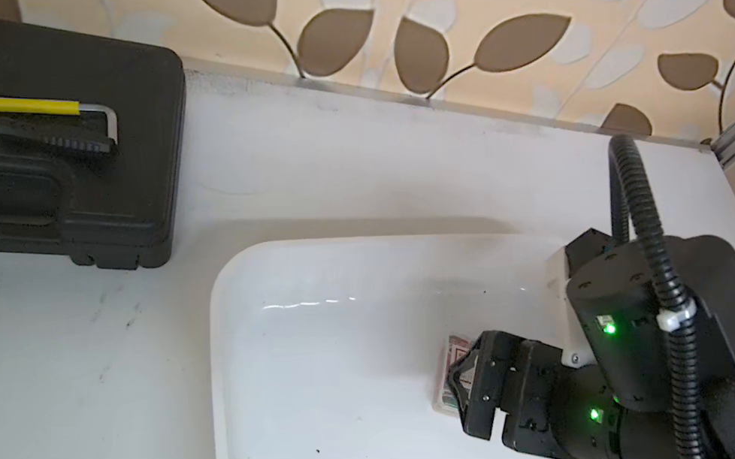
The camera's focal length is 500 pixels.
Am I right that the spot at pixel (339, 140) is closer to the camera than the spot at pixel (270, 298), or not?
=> No.
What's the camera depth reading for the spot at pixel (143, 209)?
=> 0.393 metres.
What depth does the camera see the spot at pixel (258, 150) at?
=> 0.530 metres.
